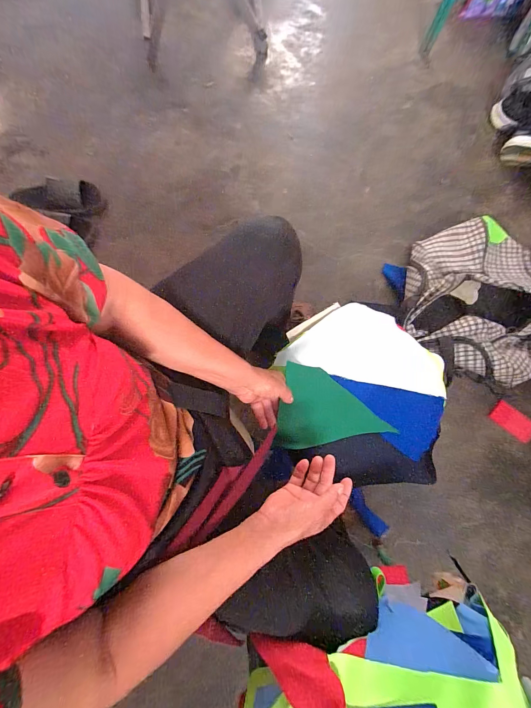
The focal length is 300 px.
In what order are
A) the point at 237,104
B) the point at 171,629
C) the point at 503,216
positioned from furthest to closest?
1. the point at 237,104
2. the point at 503,216
3. the point at 171,629

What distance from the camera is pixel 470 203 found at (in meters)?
1.041

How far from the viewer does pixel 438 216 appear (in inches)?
40.58

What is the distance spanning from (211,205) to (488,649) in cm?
118.9

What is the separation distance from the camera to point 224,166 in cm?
107.6

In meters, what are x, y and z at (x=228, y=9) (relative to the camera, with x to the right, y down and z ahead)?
(-0.128, -1.206, 1.164)

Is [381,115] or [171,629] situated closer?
[171,629]

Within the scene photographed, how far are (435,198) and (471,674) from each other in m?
1.208

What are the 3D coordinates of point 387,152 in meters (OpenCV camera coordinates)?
(0.434, -0.701, 1.105)

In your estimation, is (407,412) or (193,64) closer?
(407,412)

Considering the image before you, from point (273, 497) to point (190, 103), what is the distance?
4.294 ft

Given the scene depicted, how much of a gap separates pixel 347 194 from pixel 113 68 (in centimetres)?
94.2

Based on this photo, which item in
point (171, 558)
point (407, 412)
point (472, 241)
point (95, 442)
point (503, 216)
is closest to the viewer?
point (95, 442)

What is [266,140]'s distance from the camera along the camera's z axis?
3.635ft

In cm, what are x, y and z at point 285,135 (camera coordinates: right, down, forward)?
(7.5, -75.8, 111.8)

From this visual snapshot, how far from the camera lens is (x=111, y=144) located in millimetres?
1118

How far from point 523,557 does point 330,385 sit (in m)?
0.801

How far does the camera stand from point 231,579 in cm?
32.8

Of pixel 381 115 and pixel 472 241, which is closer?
pixel 472 241

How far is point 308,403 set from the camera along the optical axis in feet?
1.852

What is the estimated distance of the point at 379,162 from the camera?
1.094m

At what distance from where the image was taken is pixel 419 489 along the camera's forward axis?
2.694 ft

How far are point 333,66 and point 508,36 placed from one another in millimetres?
651
